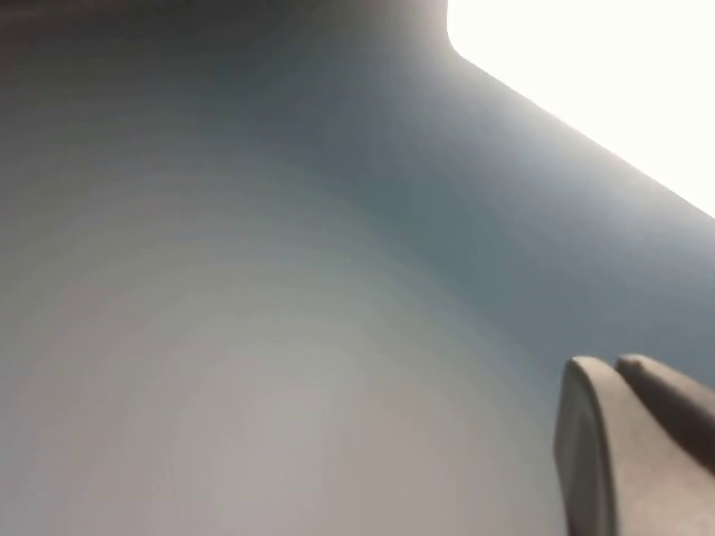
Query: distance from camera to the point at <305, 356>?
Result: Approximately 30.2 inches
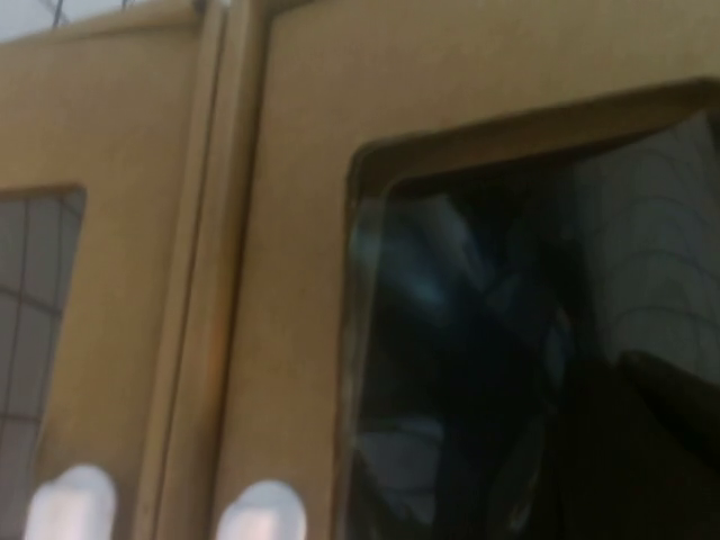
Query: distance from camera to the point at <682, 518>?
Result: Approximately 2.9 inches
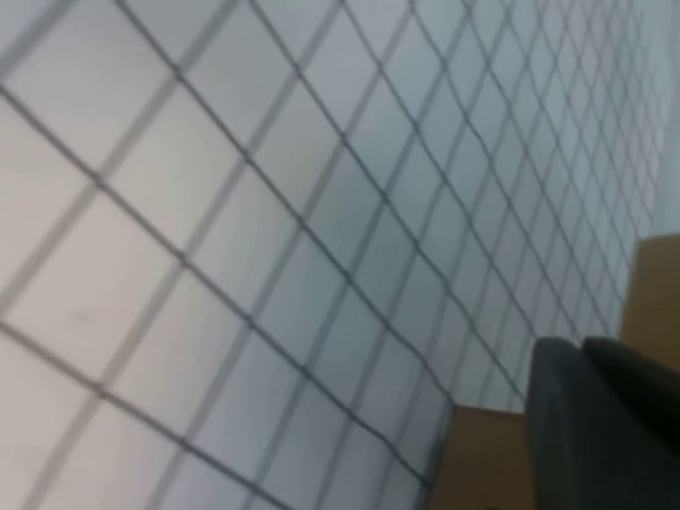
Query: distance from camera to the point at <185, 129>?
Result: Approximately 8.8 inches
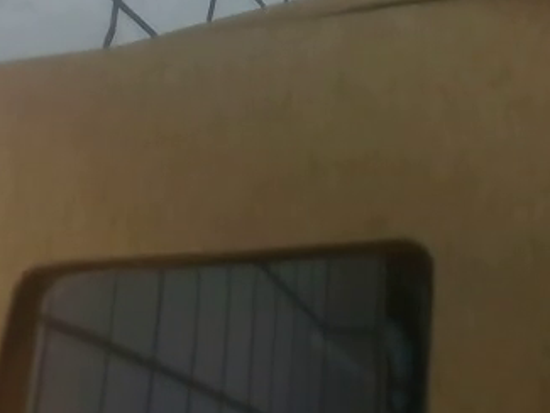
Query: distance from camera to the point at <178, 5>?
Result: Approximately 12.6 inches
